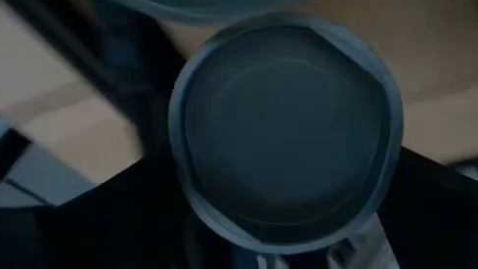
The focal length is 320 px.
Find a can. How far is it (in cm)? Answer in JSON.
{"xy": [283, 128], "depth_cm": 9.2}
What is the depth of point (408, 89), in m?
0.207
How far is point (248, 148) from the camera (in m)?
0.093
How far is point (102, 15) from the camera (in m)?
0.151
